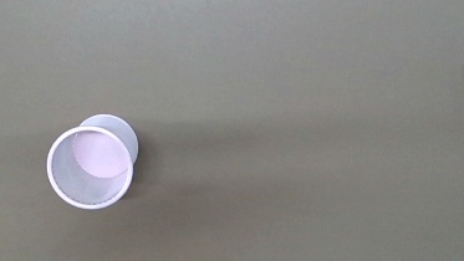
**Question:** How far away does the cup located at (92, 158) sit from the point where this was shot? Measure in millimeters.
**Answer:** The cup located at (92, 158) is at a depth of 598 mm.

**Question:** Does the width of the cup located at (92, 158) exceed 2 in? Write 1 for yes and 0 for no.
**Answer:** 1

